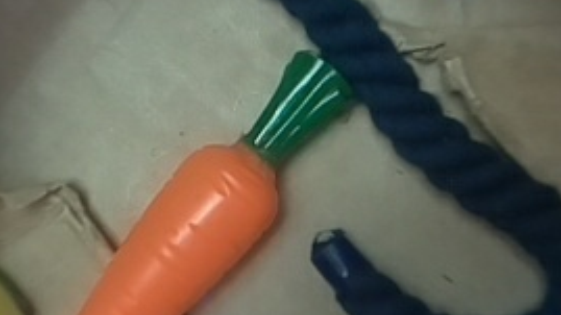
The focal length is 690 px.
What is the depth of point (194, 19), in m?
0.195
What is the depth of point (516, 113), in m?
0.183
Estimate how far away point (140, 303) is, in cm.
18.0
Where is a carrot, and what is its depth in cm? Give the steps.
Position in the image: (209, 215)
Opposite edges: (141, 217), (217, 283)
Apparent size = sqrt((217 - 141)^2 + (283 - 217)^2) = 101 px
Real size ≈ 2.6 cm
Depth = focal length * real size / apparent size = 690 * 2.6 / 101 = 17.8 cm
